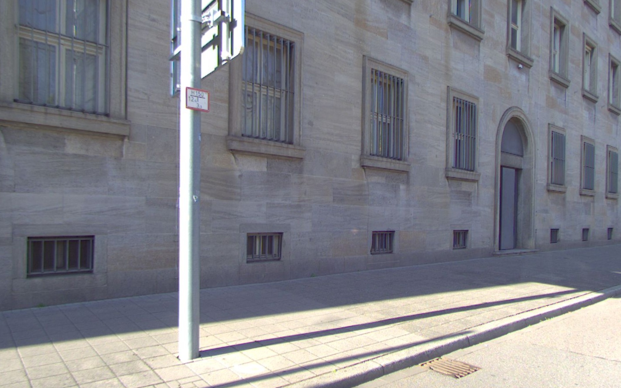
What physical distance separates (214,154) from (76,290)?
2.92 meters

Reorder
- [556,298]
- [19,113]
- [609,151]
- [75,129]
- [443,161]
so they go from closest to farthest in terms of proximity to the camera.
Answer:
[19,113] < [75,129] < [556,298] < [443,161] < [609,151]

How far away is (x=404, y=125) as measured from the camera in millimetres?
10661

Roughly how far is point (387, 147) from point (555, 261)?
6.22 m

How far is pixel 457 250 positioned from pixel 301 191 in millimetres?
5791

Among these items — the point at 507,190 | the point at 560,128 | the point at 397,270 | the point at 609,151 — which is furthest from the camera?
the point at 609,151

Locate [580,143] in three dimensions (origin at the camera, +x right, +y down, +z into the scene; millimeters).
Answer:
(11239, -2037, 18152)

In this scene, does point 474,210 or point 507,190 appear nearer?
point 474,210

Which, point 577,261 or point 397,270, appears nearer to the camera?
point 397,270

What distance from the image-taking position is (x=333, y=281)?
828 centimetres

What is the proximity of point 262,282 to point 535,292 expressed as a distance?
16.4ft

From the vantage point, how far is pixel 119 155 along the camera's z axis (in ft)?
21.6

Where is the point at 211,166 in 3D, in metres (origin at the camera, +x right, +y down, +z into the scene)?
(-1.67, -0.44, 7.49)

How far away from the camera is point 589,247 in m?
17.4

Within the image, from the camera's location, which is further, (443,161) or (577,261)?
(577,261)

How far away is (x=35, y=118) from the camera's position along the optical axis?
19.0 ft

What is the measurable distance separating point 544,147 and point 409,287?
36.0 feet

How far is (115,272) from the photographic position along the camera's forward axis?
645cm

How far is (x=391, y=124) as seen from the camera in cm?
1040

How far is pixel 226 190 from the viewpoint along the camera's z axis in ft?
25.2

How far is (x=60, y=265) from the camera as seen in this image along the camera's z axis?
6.15m

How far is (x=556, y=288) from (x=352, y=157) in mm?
4788

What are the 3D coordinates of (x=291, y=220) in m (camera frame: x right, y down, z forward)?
(-0.37, 0.50, 8.56)
